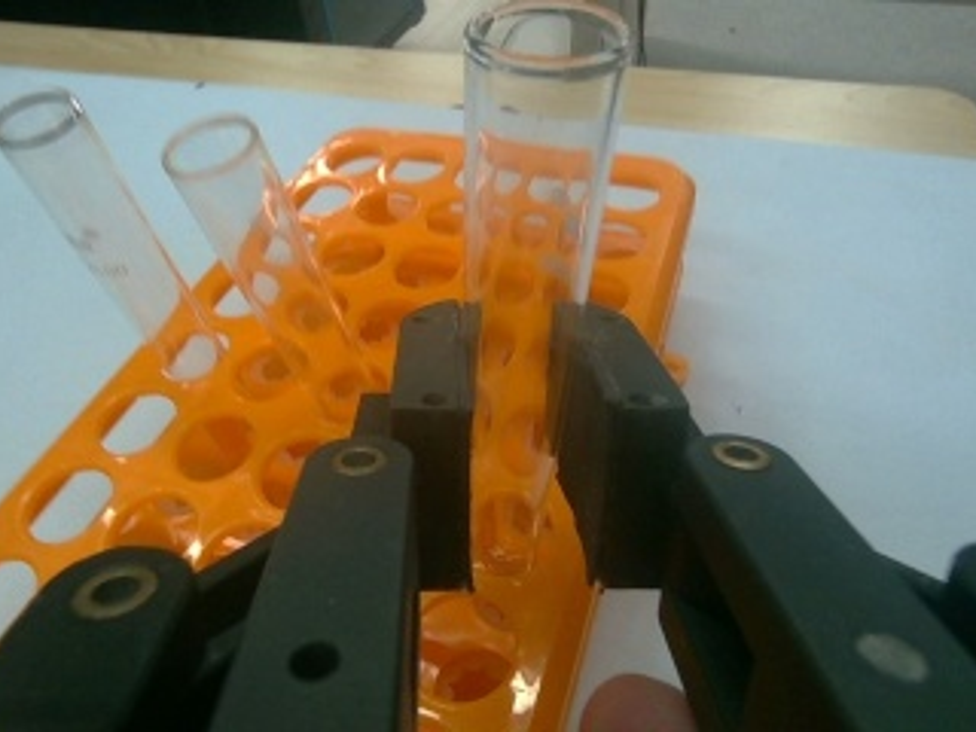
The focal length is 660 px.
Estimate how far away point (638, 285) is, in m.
0.170
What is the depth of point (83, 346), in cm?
24.7
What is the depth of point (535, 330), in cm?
7.6
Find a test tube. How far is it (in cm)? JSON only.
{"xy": [47, 141], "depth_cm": 11.0}
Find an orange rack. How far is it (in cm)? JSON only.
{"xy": [169, 468], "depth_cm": 14.6}
